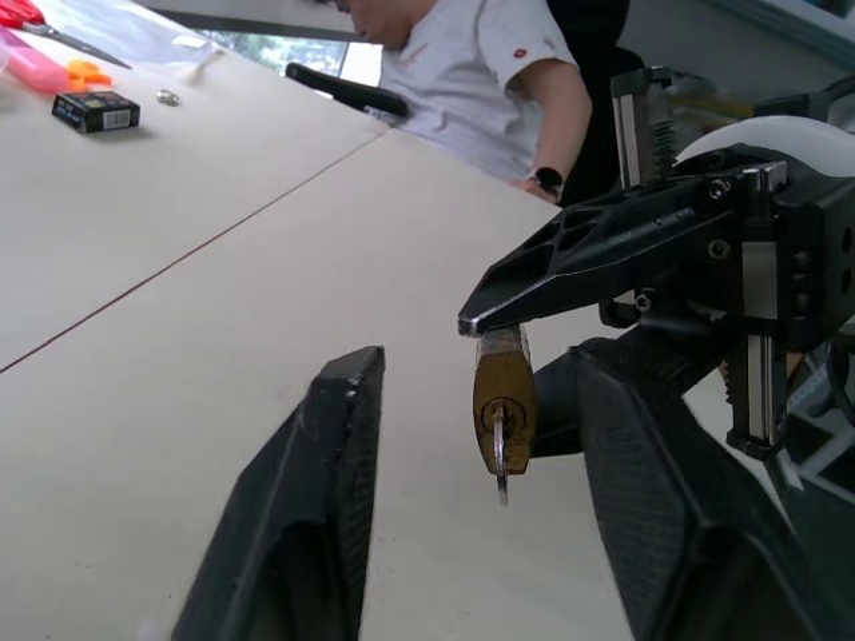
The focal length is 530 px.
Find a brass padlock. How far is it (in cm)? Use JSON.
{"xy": [504, 398], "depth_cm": 10.5}
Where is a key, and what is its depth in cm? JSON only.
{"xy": [497, 456], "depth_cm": 10.7}
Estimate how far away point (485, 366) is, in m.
0.10
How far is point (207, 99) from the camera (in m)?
0.50
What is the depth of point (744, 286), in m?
0.13
